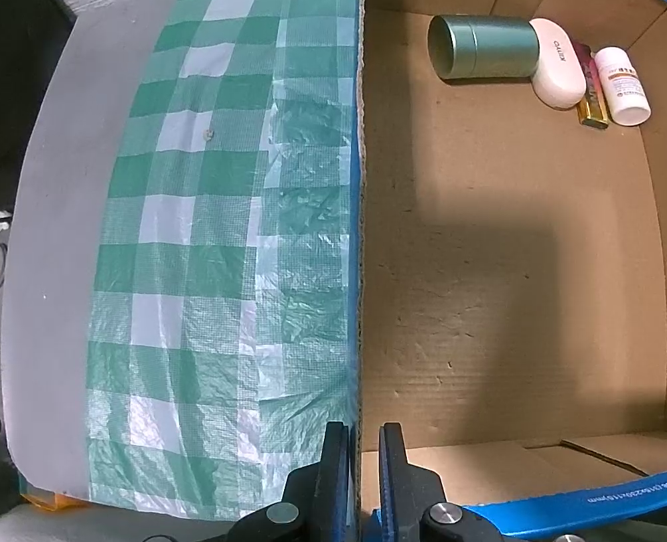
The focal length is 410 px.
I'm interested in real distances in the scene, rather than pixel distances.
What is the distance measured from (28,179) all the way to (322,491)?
1.011 ft

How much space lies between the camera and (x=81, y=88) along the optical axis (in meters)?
0.255

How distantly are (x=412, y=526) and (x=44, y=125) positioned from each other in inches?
13.88

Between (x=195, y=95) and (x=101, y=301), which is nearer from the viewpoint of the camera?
(x=101, y=301)

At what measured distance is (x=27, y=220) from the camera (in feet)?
0.775

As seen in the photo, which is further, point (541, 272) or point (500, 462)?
point (541, 272)

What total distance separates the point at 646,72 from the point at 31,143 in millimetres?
478

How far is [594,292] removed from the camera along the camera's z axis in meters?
0.217

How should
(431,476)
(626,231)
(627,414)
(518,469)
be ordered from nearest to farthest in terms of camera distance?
(431,476), (518,469), (627,414), (626,231)

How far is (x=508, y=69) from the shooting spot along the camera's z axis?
22.3cm

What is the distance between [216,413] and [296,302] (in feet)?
0.250

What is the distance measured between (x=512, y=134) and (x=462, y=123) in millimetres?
34

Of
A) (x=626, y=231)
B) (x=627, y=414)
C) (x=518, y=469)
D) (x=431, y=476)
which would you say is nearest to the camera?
(x=431, y=476)

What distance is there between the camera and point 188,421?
0.209m

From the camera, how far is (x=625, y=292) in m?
0.217

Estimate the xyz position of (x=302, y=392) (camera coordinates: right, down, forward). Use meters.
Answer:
(-0.017, 0.065, 0.211)

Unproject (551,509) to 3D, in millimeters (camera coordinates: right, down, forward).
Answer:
(72, 76, 103)

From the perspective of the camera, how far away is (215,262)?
22.6 cm

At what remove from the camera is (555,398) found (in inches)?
8.12

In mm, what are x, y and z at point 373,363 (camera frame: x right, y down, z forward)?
(22, 49, 213)

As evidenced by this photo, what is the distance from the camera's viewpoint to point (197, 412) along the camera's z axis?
21.0 cm

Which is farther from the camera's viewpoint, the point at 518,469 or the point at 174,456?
the point at 174,456

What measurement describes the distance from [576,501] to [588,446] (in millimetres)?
96
